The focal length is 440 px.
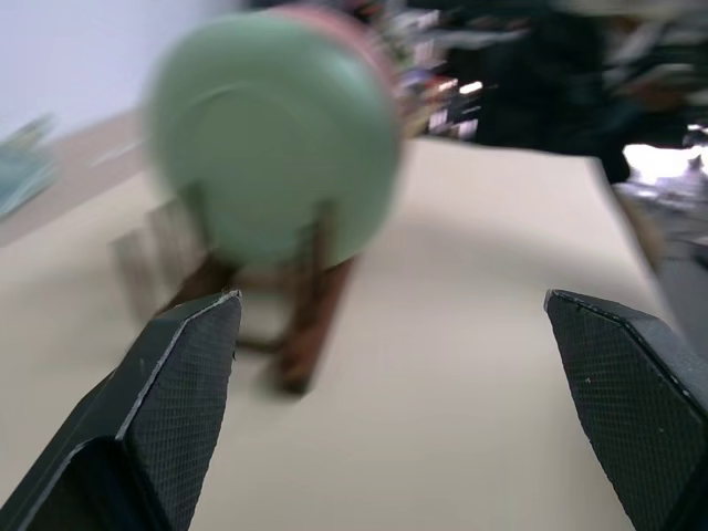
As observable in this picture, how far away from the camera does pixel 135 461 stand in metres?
0.058

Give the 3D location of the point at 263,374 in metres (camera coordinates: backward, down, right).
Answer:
(-0.283, 0.068, -0.058)

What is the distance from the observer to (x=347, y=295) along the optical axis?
1.160 ft

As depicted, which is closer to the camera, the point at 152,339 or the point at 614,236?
the point at 152,339

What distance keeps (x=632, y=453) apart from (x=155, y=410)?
0.076 meters

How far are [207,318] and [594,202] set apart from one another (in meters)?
0.567

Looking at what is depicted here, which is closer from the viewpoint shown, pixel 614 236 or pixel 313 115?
pixel 313 115

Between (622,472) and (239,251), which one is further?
(239,251)

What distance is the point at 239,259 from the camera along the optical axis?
35.6 centimetres

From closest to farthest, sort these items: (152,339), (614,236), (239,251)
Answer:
(152,339) < (239,251) < (614,236)

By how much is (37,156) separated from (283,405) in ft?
1.667

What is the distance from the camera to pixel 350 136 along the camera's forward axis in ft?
0.923

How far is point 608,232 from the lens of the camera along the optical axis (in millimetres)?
467

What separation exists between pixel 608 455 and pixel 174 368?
0.251ft

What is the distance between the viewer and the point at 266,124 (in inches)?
11.02

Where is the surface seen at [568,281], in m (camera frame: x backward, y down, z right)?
(-0.384, 0.010, 0.192)

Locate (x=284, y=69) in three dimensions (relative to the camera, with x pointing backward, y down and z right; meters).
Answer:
(-0.259, -0.122, -0.041)

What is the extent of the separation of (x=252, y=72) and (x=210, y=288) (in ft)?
0.532

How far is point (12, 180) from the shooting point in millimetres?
503

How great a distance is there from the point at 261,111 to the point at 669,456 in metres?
0.270

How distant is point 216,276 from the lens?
347 millimetres

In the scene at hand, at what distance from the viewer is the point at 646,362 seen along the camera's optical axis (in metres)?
0.068

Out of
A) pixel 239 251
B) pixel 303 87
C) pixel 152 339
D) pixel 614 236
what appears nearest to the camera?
pixel 152 339
